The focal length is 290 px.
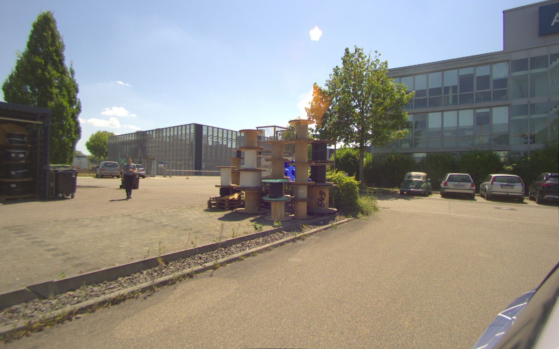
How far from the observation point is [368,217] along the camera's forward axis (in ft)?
30.0

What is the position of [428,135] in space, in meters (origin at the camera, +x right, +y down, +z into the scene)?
(14.07, -3.21, 26.68)

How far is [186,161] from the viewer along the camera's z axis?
171 feet

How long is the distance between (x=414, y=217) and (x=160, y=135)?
183 feet

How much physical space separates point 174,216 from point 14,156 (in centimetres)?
789

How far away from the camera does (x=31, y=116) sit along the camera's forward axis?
12.6m

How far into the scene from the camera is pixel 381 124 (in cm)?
1975

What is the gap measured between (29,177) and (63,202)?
7.59ft

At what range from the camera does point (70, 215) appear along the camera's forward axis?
8143 millimetres

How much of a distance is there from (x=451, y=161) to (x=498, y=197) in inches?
245

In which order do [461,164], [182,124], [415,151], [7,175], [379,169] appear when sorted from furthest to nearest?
1. [182,124]
2. [415,151]
3. [379,169]
4. [461,164]
5. [7,175]

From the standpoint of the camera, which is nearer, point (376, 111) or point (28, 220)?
point (28, 220)

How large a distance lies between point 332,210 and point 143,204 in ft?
22.1

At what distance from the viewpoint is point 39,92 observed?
15.0 m

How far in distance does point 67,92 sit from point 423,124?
3123 cm

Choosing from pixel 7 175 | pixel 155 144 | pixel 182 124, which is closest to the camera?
pixel 7 175

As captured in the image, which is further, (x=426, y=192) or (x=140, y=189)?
(x=426, y=192)

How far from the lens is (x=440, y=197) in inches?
661

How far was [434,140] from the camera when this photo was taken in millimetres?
26515

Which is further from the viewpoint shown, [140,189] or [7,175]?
[140,189]

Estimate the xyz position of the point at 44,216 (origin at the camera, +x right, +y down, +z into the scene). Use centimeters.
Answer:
(-621, 118, 777)

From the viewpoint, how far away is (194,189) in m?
17.6

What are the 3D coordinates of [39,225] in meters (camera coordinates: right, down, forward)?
(-5.44, 1.21, 6.66)
